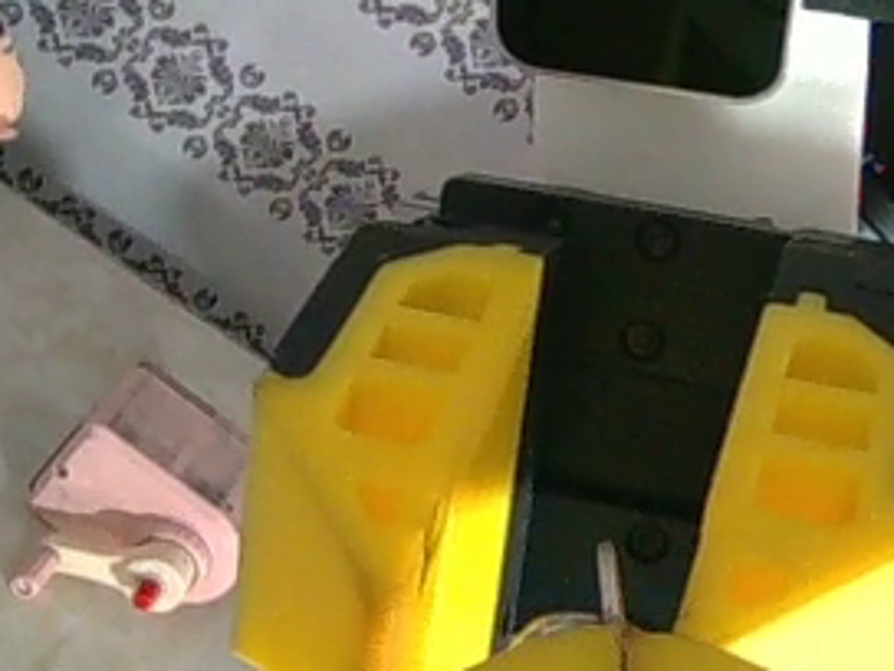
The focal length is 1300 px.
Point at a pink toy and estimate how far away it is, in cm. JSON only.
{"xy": [133, 498], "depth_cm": 51.2}
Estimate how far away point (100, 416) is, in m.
0.51
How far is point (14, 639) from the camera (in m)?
0.47
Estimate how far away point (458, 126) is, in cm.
73.1
